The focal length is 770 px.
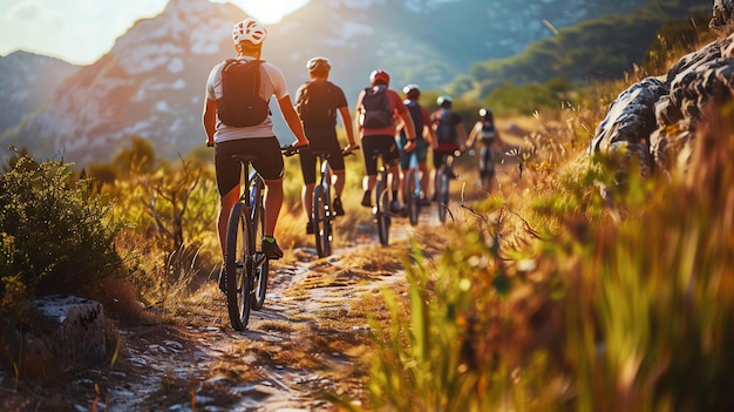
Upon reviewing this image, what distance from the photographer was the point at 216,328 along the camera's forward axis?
578cm

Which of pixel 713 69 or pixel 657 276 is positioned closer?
pixel 657 276

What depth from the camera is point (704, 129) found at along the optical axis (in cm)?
260

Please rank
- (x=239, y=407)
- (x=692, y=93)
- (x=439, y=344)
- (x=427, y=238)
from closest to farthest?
(x=439, y=344) < (x=239, y=407) < (x=692, y=93) < (x=427, y=238)

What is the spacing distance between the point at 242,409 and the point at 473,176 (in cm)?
1728

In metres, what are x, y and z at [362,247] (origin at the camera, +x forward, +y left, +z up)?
(10.66, 0.06, -0.57)

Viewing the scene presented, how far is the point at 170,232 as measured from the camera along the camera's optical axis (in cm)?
866

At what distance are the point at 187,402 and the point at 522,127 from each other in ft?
80.4

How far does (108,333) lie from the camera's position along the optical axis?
4.84 m

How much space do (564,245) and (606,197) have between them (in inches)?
94.3

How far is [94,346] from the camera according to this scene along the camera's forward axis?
450 centimetres

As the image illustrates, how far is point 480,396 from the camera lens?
279 centimetres

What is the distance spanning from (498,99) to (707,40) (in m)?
35.5

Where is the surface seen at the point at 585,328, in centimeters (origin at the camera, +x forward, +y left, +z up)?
(224, -64, -36)

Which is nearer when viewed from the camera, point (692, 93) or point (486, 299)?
point (486, 299)

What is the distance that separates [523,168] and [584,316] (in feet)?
14.1

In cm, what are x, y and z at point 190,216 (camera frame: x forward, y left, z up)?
(964, 221, -13)

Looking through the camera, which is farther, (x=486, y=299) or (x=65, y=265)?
(x=65, y=265)

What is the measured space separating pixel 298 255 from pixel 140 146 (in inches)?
442

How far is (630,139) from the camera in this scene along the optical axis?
18.1 ft

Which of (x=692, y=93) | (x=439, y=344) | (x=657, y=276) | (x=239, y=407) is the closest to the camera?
(x=657, y=276)

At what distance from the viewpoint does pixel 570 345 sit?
2.26 meters

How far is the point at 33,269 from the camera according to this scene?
442 cm
